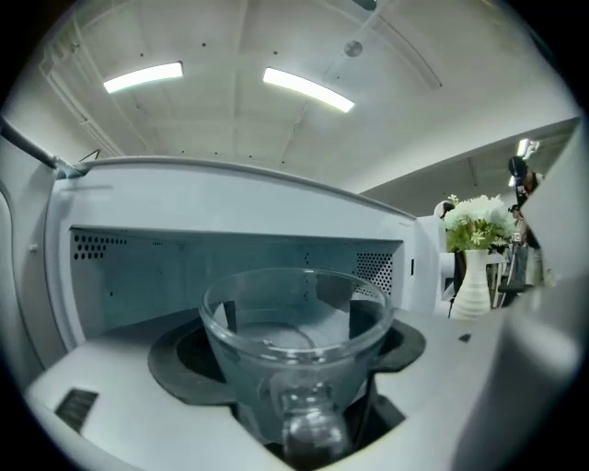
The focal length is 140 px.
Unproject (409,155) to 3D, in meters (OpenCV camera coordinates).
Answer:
(2.076, -1.445, 1.883)

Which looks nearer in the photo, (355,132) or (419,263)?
(419,263)

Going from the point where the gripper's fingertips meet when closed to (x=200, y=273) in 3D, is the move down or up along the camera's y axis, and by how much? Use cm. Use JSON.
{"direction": "down", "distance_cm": 2.9}

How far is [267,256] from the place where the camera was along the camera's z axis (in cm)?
33.5

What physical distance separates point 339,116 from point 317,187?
12.172ft

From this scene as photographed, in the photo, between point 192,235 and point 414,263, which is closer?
point 192,235

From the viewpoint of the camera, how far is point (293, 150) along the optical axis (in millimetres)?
3825

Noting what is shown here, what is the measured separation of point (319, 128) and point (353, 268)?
387.3 cm

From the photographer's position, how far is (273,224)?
0.071 metres

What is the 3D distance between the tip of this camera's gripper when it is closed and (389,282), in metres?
0.125

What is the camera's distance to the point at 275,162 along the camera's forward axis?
442.6 cm

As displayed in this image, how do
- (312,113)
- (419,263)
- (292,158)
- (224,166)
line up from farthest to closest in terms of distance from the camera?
(292,158) > (312,113) > (419,263) > (224,166)

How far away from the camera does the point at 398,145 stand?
204.5cm

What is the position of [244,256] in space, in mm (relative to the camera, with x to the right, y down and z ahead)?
(-117, 49, 311)

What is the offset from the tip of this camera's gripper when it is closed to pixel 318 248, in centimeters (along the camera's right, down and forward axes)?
(4.6, -2.4, 19.3)

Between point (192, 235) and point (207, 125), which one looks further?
point (207, 125)

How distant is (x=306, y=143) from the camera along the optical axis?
3.471 metres

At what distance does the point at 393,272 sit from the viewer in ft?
0.502

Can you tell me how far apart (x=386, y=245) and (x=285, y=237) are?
0.497 ft

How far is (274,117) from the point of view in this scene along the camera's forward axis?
260.5 cm

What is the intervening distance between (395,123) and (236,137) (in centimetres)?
380.3

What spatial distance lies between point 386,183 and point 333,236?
3.149m

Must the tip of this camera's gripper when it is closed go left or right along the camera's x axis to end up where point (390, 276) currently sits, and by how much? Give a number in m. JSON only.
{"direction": "right", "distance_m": 0.117}

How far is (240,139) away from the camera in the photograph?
3213mm

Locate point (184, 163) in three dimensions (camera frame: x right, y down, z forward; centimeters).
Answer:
(-5.1, -3.4, 5.0)

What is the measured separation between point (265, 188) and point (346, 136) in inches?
160.54

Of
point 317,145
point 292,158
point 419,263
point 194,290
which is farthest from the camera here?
point 292,158
